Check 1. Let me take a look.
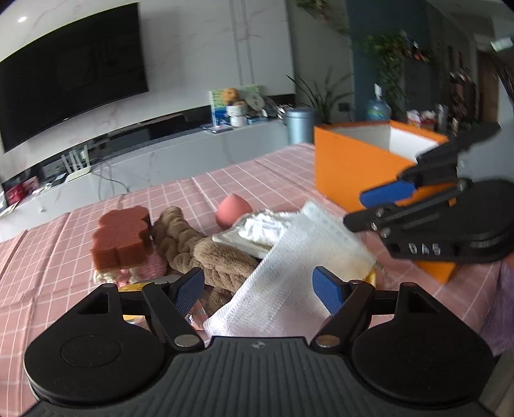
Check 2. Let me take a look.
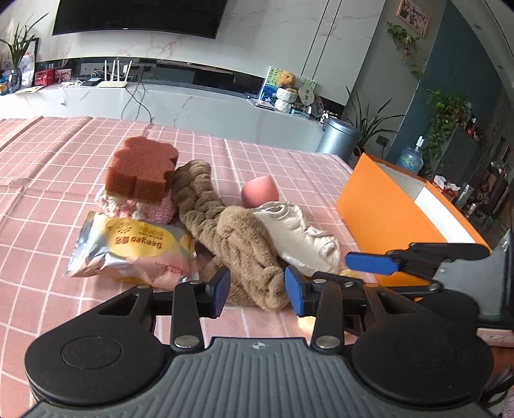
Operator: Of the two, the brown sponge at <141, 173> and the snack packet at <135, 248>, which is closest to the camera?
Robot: snack packet
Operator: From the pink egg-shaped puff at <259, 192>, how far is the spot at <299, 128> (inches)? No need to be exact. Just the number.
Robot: 55
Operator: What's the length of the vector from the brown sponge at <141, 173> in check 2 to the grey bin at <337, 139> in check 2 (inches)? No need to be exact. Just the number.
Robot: 57
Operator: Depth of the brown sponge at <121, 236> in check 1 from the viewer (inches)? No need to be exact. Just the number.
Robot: 10
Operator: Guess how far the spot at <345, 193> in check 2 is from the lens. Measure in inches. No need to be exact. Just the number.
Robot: 16
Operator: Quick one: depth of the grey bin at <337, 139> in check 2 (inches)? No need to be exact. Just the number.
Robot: 57
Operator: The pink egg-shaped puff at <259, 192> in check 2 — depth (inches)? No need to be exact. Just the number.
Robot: 12
